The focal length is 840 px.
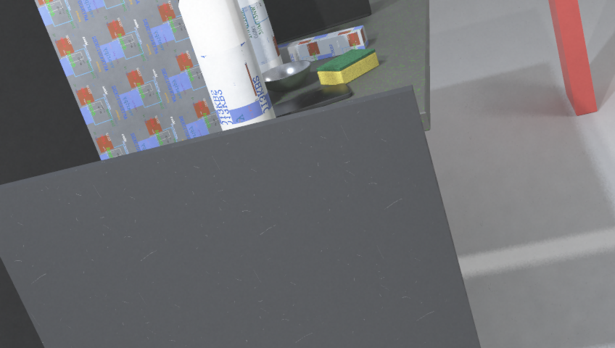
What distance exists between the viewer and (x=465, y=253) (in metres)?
2.141

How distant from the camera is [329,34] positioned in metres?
1.689

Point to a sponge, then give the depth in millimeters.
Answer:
(347, 67), 1468 millimeters

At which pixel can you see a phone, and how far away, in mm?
(313, 100), 1409 mm

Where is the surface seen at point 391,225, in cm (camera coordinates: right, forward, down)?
(10.6, 104.9, 6.5)

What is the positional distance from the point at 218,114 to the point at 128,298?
0.332 m

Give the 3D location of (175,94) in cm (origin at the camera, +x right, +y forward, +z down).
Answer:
(-21.6, 136.4, -12.9)

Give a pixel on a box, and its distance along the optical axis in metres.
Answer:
(324, 46), 1.672 metres

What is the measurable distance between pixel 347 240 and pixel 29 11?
128.0 cm

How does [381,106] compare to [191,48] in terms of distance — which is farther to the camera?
[191,48]

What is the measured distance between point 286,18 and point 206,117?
1.940ft

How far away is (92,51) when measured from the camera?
1.314m

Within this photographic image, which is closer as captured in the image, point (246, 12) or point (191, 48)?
point (191, 48)

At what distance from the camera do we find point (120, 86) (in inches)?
52.76

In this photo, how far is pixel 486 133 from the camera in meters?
2.831

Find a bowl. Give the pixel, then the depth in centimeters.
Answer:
(286,72), 160.0 centimeters

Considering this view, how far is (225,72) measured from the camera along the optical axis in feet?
4.168

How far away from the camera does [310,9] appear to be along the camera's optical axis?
6.228ft

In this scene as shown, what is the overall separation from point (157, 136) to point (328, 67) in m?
0.326

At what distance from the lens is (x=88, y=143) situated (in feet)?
7.059
